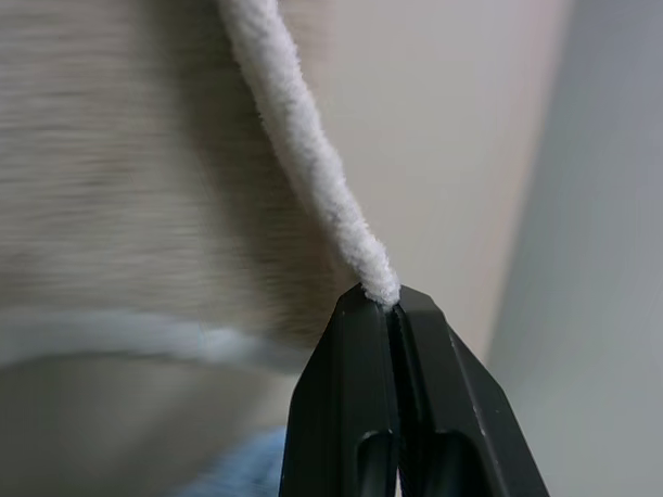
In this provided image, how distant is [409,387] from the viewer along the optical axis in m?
0.066

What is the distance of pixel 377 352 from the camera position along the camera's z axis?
6.9cm

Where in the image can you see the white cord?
(304,153)

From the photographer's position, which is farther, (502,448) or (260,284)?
(260,284)

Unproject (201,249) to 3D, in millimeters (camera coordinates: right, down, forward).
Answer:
(-28, 0, 91)

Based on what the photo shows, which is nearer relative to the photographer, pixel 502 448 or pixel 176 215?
pixel 502 448

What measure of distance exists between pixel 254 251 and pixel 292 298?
0.048ft

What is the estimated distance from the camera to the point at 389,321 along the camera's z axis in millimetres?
79

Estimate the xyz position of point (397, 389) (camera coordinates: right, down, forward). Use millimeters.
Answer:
(11, 23, 70)

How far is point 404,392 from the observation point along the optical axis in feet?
0.222

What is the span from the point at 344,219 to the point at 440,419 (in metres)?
0.039

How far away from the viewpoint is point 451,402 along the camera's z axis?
6.2cm

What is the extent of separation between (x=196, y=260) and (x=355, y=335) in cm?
4.0

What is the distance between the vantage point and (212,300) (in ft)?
0.307

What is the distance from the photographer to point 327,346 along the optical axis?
0.070m

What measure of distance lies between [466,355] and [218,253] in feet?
0.177

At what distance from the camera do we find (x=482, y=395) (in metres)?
0.065
